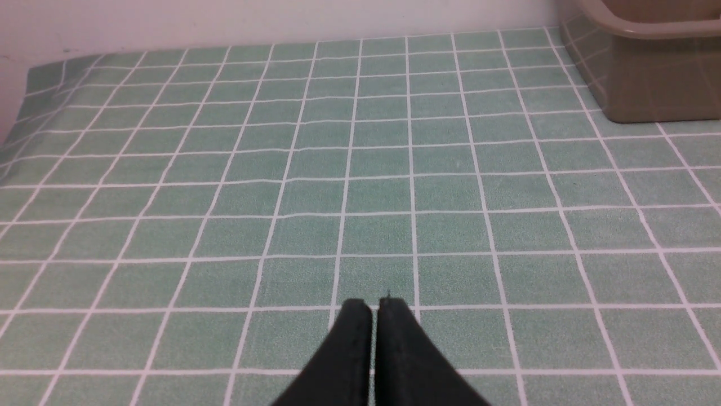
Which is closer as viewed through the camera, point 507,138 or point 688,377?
point 688,377

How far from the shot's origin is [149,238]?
0.34 m

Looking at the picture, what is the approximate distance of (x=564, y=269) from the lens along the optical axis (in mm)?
300

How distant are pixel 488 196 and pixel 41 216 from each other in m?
0.32

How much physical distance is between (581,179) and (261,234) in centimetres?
22.5

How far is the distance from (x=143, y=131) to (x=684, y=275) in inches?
16.34

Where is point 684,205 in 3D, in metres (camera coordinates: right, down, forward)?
(0.210, -0.003, 0.334)

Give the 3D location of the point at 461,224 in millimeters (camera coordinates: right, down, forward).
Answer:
(64, 10, 334)

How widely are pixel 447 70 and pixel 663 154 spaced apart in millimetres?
202

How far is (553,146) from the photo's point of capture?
1.275ft

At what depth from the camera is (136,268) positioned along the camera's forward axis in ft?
1.05

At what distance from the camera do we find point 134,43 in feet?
1.85

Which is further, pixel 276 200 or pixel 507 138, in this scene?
pixel 507 138

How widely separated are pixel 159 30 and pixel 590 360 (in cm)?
52.4

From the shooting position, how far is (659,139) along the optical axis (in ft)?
1.27

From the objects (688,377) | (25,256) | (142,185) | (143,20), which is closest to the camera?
(688,377)

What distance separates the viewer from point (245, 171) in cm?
39.0

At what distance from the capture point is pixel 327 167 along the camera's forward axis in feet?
1.27

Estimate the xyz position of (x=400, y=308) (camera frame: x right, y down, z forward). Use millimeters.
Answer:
(8, 21, 108)

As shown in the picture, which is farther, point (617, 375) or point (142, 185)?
point (142, 185)

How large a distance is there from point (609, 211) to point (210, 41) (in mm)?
443

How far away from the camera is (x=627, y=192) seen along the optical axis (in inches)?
13.63

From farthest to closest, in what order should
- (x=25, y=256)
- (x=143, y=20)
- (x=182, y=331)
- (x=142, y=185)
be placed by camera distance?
1. (x=143, y=20)
2. (x=142, y=185)
3. (x=25, y=256)
4. (x=182, y=331)
